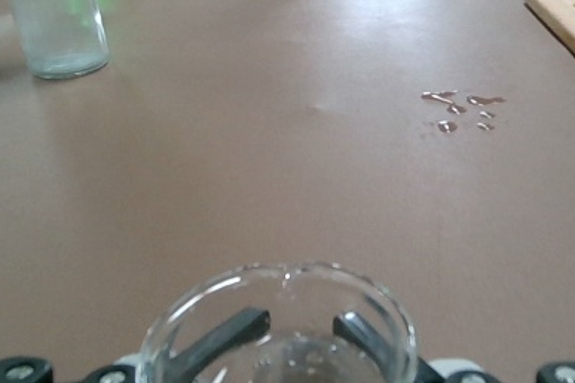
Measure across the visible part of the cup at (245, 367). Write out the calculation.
True span ≈ 5.3 cm
Edge pixels: (138, 367), (416, 367)
Span in pixels = 416 - 138 = 278 px
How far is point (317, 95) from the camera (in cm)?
46.5
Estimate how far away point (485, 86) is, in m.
0.47
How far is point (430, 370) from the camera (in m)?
0.12
